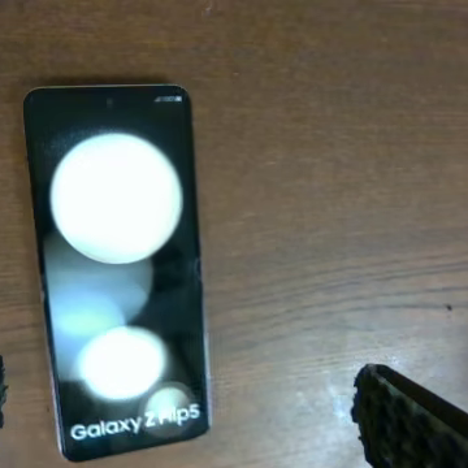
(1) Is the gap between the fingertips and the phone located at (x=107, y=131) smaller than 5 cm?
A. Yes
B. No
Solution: B
